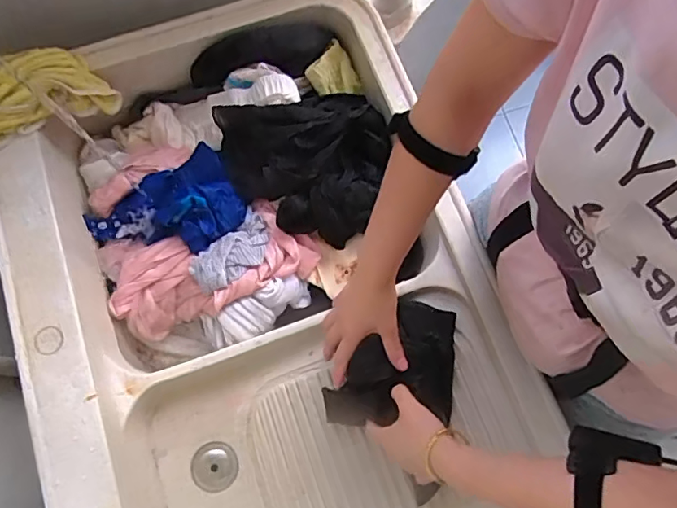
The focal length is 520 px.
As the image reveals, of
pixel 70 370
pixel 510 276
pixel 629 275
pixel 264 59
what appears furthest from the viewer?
pixel 264 59

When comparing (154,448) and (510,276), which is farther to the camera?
(154,448)

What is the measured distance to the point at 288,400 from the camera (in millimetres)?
720

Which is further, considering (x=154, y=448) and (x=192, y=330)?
(x=192, y=330)

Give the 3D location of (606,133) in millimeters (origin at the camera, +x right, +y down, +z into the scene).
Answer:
(140, -63, 275)

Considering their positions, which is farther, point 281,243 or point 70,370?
point 281,243

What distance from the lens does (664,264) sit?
0.286 metres

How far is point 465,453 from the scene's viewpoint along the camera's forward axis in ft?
1.611

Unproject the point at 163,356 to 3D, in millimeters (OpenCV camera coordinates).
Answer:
(-266, 155, 785)

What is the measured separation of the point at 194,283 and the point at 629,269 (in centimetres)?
58.3

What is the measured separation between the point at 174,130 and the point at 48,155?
7.26 inches

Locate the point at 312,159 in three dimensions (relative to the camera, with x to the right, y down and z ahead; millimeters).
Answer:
(-38, -133, 729)

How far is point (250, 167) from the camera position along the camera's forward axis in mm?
738

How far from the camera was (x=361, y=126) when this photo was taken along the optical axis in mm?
736

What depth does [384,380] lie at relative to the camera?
0.596 metres

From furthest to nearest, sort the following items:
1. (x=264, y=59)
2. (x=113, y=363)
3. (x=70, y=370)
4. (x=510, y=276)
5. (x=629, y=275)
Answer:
(x=264, y=59), (x=113, y=363), (x=70, y=370), (x=510, y=276), (x=629, y=275)

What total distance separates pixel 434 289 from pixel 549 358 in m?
0.209

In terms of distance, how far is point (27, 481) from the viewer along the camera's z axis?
70.6cm

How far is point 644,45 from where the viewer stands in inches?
9.31

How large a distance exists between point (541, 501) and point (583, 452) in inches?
2.42

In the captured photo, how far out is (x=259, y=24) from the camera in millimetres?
766

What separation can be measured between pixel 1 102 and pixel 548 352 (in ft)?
2.373

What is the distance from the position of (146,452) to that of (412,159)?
536mm
